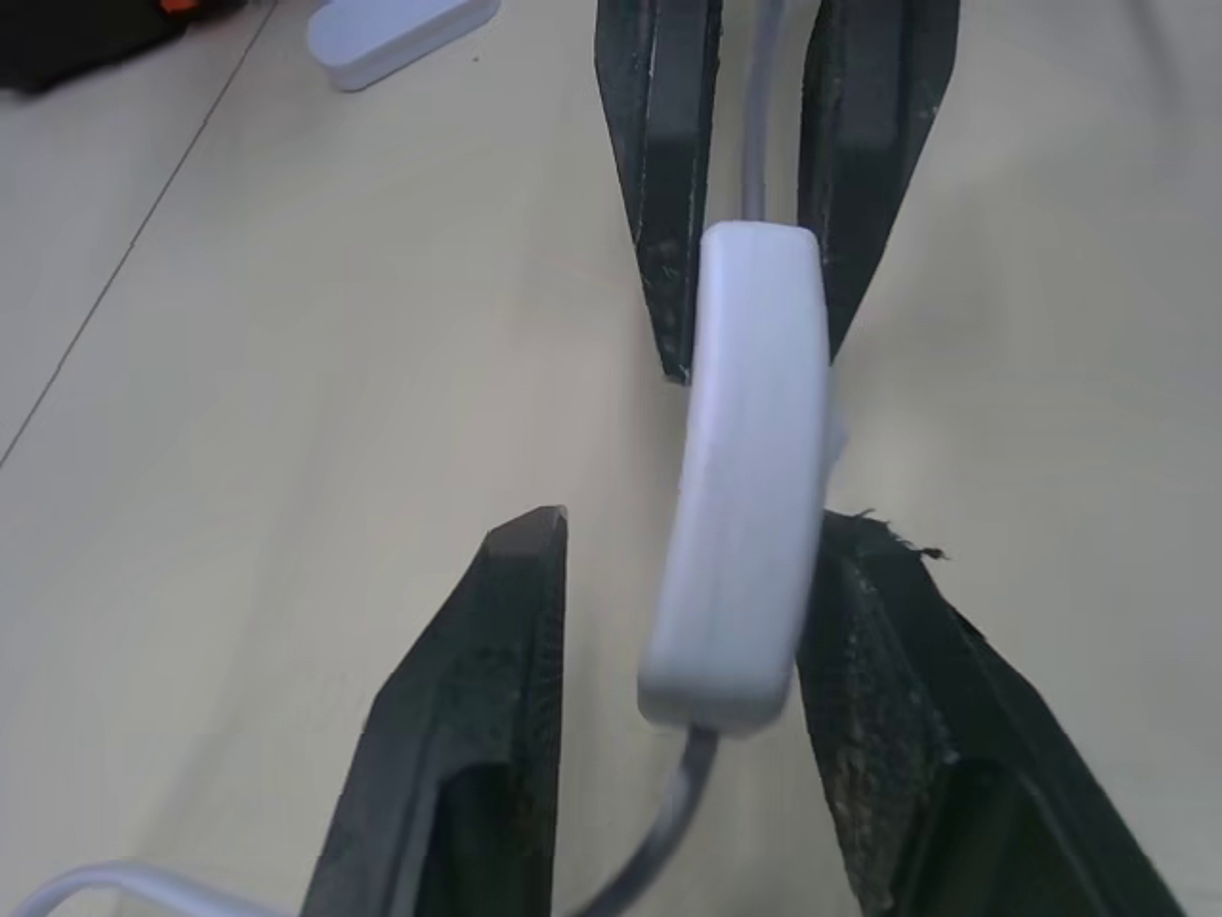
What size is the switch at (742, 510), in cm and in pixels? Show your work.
True size ≈ 5.3 cm
Edges: (710, 727), (786, 225)
Apparent size = sqrt((786 - 710)^2 + (727 - 225)^2) = 508 px
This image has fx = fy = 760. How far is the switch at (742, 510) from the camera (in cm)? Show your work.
Depth = focal length * true size / apparent size = 760 * 5.3 / 508 = 7.9 cm
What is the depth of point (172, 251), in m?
0.27
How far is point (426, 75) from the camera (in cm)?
27.5
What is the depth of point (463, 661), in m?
0.07
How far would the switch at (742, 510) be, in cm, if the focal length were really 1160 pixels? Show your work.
Depth = focal length * true size / apparent size = 1160 * 5.3 / 508 = 12.1 cm
